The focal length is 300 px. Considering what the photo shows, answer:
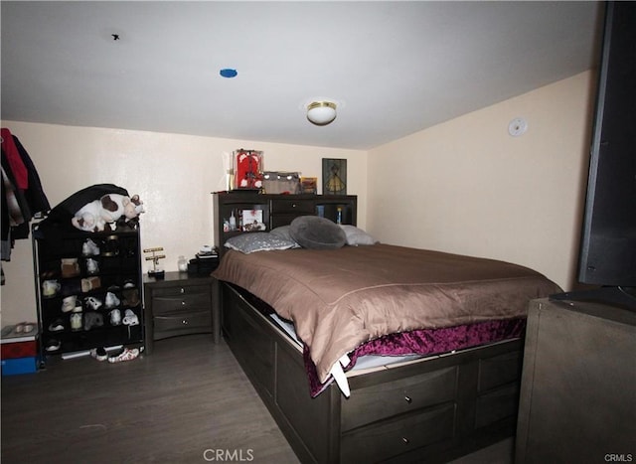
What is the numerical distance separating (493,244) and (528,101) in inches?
44.4

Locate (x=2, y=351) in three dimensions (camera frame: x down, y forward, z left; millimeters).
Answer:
(951, 2367, 2516)

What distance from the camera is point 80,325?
2.68 m

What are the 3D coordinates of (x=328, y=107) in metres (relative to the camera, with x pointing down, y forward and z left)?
(-0.94, 2.26, -0.08)

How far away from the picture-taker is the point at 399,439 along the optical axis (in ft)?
4.57

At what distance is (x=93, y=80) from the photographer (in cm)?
193

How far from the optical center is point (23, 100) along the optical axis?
223cm

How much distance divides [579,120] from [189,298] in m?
3.40

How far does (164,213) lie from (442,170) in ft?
9.70

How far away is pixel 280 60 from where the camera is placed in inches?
65.9

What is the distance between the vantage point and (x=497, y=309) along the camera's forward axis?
1533 mm

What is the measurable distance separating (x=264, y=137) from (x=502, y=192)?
8.02 feet

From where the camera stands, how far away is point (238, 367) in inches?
99.6

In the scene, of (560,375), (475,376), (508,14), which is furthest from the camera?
(475,376)

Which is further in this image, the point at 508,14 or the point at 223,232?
the point at 223,232

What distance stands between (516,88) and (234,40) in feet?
6.45

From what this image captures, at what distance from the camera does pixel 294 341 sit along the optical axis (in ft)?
5.14

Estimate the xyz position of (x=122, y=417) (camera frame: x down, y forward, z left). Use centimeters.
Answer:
(118, 188, 124)

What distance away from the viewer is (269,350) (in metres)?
1.85

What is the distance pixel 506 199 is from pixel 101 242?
362cm

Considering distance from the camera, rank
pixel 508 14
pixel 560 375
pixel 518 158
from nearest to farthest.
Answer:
pixel 560 375 < pixel 508 14 < pixel 518 158

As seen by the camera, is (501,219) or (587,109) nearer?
(587,109)

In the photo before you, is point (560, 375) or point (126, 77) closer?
point (560, 375)
